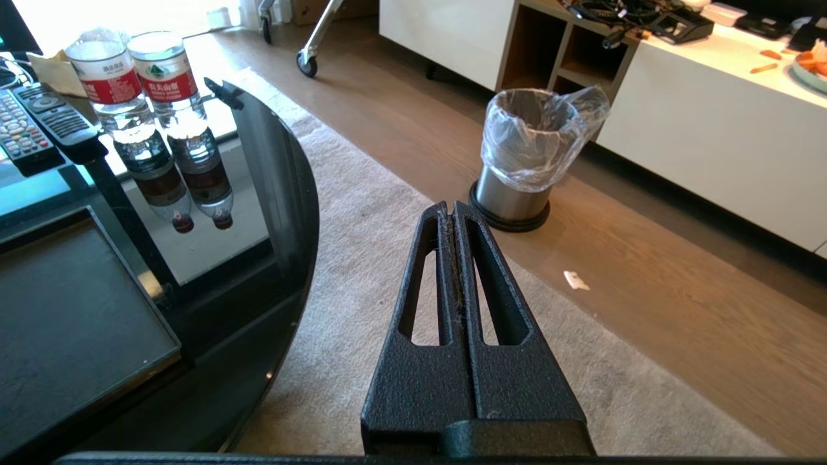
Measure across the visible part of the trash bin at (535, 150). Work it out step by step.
Physical span ≈ 22.1 cm
Edges: (485, 121), (567, 169)
Span in the image = √((567 - 485)² + (169 - 121)²) = 95 px
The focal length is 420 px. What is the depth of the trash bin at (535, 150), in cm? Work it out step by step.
Depth = focal length · physical span / span in the image = 420 · 22.1 / 95 = 97.7 cm
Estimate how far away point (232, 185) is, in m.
0.54
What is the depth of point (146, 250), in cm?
45.9
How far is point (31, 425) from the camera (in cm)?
32.7
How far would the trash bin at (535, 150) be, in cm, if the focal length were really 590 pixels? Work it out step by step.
Depth = focal length · physical span / span in the image = 590 · 22.1 / 95 = 137.3 cm
